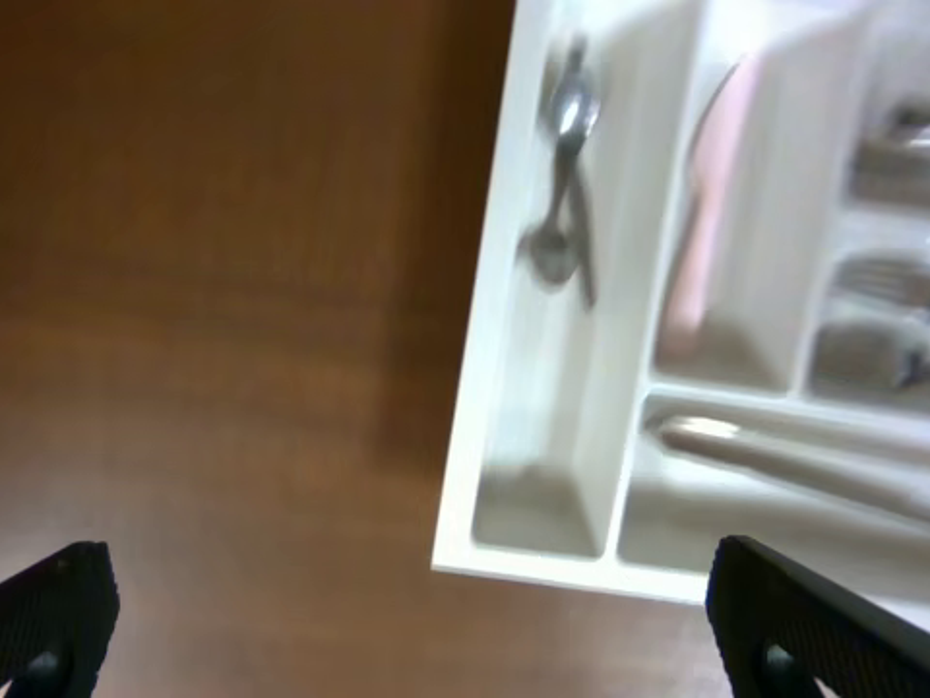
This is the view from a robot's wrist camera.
fingertips to the spoon at (572, 109) under 48 cm? Yes or no?
Yes.
Would a move to the left bring the gripper in line with the fork at (911, 284)? Yes or no?
No.
Looking at this photo, what's the depth of the fork at (911, 284)? Give it in cm. Reply in plain English.
35.0 cm, roughly.
